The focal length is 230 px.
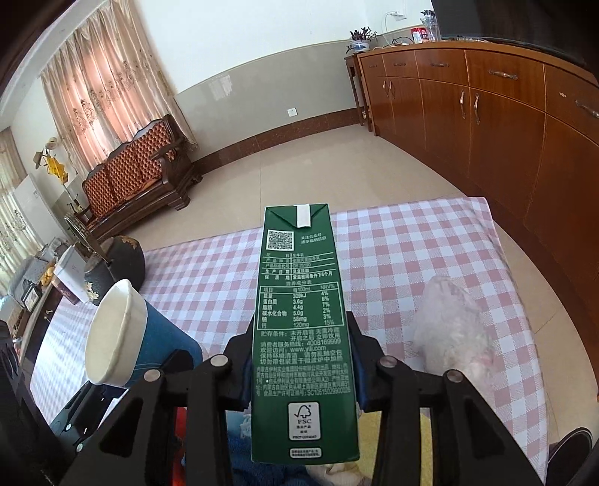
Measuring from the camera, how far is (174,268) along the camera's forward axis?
344 mm

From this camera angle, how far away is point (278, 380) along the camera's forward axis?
75 millimetres

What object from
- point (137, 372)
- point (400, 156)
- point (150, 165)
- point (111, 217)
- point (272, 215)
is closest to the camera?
point (137, 372)

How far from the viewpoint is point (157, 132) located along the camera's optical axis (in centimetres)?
171.4

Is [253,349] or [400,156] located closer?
[253,349]

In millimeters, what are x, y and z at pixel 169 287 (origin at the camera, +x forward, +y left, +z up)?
(312, 205, -47)

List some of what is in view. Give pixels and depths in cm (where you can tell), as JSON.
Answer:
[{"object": "green milk carton", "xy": [300, 329], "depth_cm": 8.8}, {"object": "crumpled clear bag", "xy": [453, 329]}, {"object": "counter", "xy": [412, 247], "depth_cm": 23.0}]

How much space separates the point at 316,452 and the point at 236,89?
247.7 centimetres

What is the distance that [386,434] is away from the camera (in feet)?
0.148

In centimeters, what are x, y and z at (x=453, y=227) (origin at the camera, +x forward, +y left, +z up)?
(23.0, -18.0, 3.5)

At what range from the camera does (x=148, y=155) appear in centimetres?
181.5

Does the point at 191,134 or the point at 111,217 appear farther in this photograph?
the point at 191,134

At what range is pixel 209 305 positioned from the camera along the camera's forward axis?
260 mm

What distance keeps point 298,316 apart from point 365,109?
2.173 m

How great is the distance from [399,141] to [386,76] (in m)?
0.499

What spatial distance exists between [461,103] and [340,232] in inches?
37.93

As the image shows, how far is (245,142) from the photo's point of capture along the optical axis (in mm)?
2137

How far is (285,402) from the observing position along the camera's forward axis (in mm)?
70
